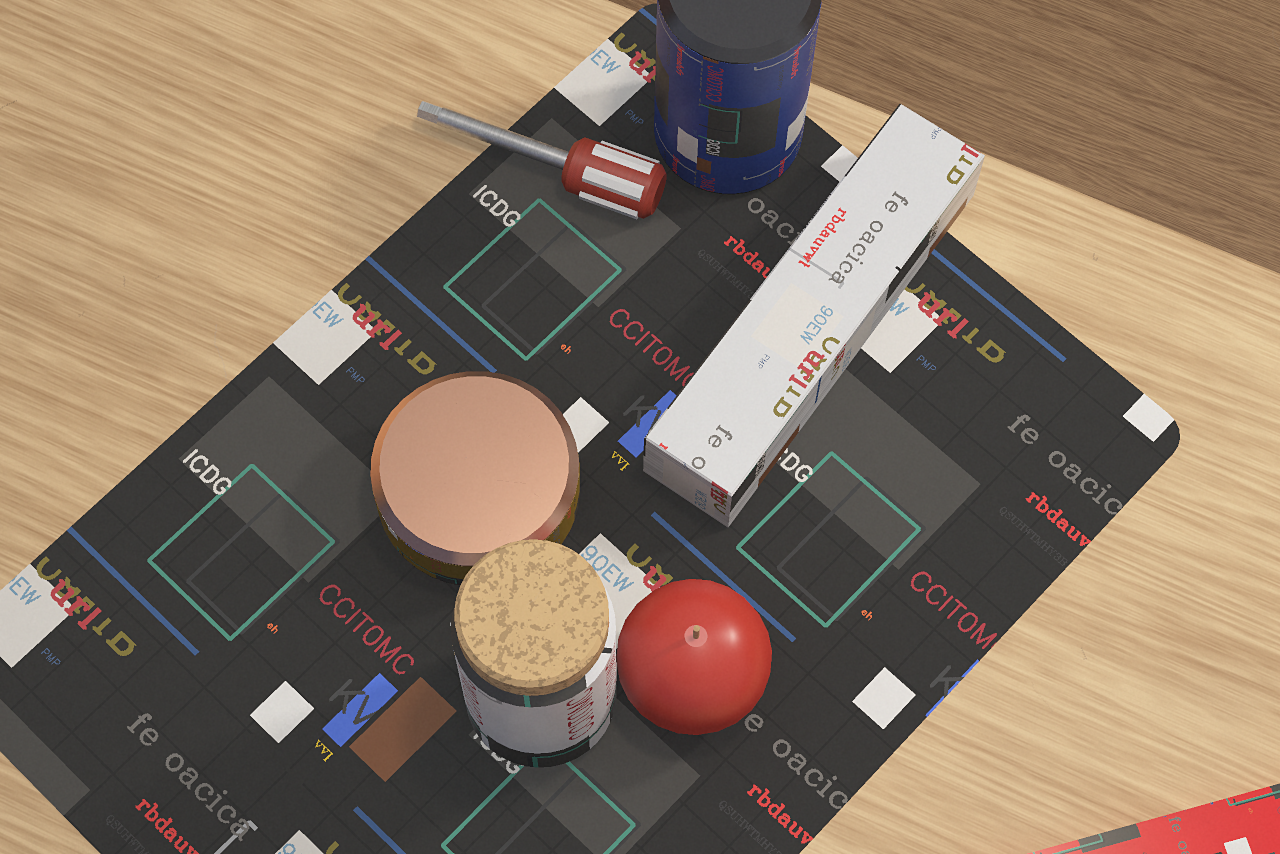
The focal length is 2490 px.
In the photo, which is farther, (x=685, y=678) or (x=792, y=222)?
(x=792, y=222)

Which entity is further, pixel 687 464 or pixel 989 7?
pixel 989 7

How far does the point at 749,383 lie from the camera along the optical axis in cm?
102.0

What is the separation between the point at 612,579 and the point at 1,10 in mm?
388

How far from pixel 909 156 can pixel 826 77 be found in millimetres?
975

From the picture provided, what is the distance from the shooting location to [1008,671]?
3.334 ft

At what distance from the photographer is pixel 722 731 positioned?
3.300 feet

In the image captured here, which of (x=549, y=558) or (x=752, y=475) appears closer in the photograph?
(x=549, y=558)

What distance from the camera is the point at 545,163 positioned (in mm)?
1087

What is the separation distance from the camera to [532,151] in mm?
1084

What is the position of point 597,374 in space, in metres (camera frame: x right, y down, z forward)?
(-0.018, -0.022, 1.063)

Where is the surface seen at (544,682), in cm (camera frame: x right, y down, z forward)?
(-3.4, 9.2, 89.3)

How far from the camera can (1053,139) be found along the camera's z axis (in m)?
1.999

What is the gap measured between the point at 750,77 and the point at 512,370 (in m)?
0.166

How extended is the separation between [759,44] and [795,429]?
0.538 feet

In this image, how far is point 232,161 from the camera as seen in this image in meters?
1.100

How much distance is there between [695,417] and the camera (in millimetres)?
1014
